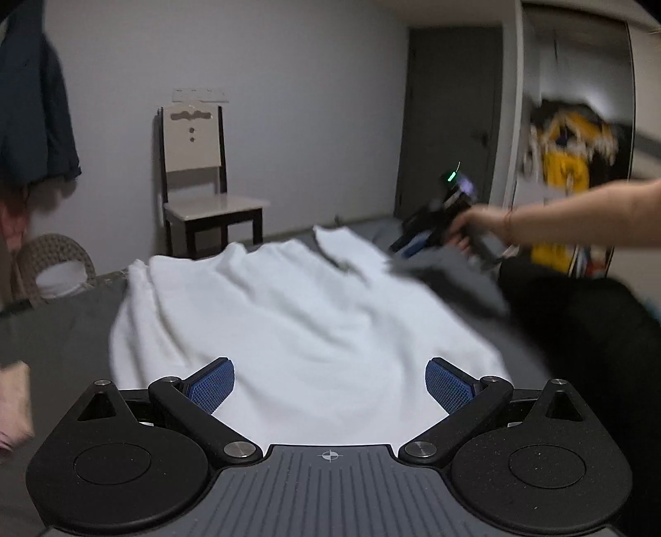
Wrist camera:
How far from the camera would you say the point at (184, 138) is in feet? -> 4.3 feet
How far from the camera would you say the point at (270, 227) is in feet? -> 6.3 feet
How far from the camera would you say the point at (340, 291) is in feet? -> 1.6 feet
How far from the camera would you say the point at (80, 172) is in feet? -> 3.3 feet
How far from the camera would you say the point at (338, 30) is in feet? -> 5.3 feet
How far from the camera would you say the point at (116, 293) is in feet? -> 1.4 feet
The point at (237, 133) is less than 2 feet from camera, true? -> no
